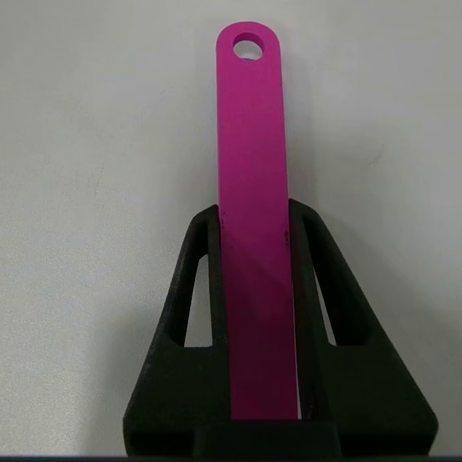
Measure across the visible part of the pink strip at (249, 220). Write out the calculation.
Actual size ≈ 1.9 cm
Edge pixels: (220, 222), (288, 219)
Size in pixels = √((288 - 220)² + (222 - 219)²) = 68 px
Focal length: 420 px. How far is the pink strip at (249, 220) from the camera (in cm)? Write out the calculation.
Distance from the camera = focal length × actual size / size in pixels = 420 × 1.9 / 68 = 11.7 cm
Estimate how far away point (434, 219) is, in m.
0.138
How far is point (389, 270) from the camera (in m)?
0.132
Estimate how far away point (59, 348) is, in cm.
12.0
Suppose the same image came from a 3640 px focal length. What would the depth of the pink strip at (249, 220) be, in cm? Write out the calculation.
Distance from the camera = focal length × actual size / size in pixels = 3640 × 1.9 / 68 = 101.7 cm
